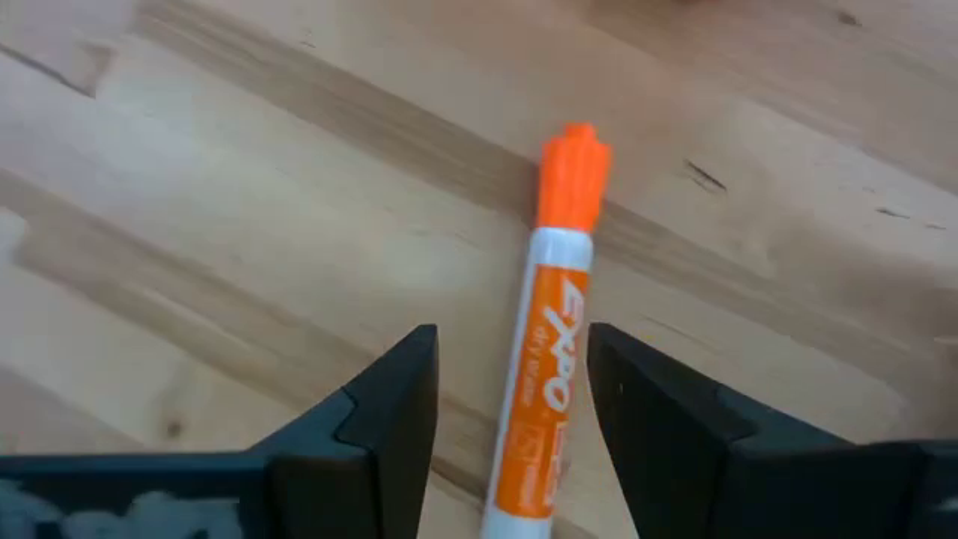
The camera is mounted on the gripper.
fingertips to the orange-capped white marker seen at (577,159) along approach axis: 3.4 cm.
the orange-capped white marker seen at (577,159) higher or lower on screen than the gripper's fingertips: Higher.
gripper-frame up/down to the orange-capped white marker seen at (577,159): Up by 3.7 cm.
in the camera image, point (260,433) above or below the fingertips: Below.
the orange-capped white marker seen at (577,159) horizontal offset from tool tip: Right by 1.6 cm.
